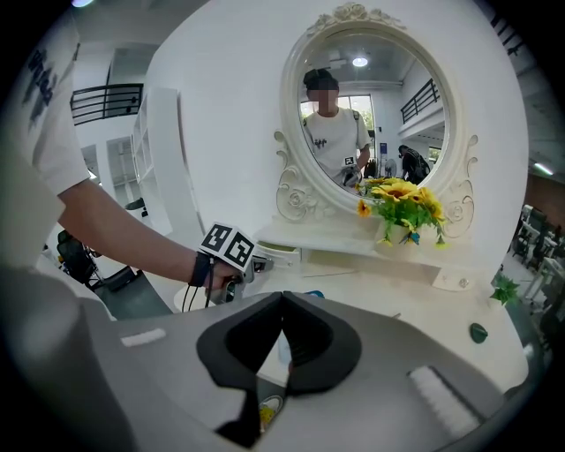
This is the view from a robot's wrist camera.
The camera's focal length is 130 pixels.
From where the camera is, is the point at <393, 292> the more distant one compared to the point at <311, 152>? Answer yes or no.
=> no
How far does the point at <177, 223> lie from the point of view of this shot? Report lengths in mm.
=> 943 mm
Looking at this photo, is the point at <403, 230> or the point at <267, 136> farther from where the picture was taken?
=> the point at <267, 136>
